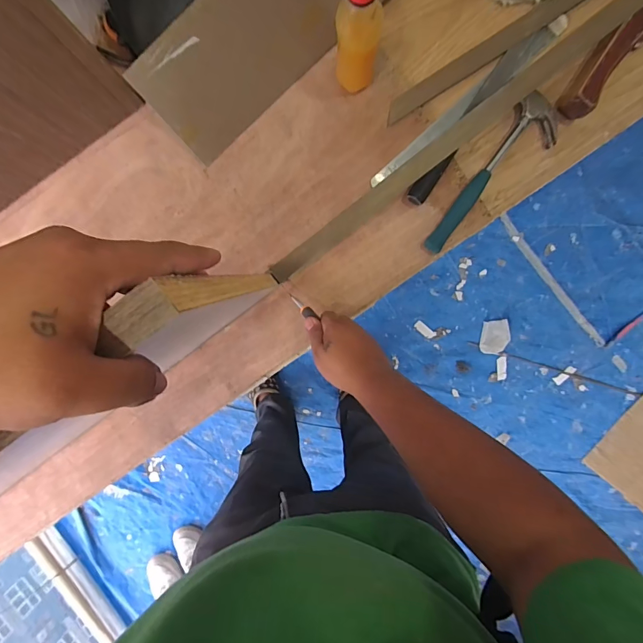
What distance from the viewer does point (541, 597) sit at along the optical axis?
0.24 metres

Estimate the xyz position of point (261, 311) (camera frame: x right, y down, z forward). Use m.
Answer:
(-0.087, -0.014, 0.588)

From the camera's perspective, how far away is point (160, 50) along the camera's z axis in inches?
19.40

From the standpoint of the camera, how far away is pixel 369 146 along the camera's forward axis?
22.06 inches

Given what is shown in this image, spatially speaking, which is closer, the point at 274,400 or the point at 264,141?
the point at 264,141

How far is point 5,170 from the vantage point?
53.0cm

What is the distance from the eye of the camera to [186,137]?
0.54m

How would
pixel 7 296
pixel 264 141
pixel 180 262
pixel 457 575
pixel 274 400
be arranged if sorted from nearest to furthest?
pixel 7 296
pixel 180 262
pixel 457 575
pixel 264 141
pixel 274 400

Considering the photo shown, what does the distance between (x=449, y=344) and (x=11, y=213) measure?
1.06m

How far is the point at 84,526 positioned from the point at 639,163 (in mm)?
2010

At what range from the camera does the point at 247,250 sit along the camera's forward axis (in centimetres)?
58.0

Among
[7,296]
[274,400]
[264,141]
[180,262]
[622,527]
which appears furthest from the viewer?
[622,527]

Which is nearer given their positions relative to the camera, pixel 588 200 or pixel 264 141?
pixel 264 141

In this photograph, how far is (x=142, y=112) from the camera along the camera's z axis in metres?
0.56

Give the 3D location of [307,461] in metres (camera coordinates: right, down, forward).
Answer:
(-0.045, 0.441, 1.263)

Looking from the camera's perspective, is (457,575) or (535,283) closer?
(457,575)

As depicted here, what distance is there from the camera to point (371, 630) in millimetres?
241

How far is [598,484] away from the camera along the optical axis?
3.926 ft

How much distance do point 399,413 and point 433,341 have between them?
0.83m

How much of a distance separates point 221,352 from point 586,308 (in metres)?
1.11

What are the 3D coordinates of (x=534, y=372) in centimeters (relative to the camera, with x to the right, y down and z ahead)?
(63.9, 15.3, 120.5)

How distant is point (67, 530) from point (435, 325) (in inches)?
52.31

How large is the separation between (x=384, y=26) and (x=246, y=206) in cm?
31.1
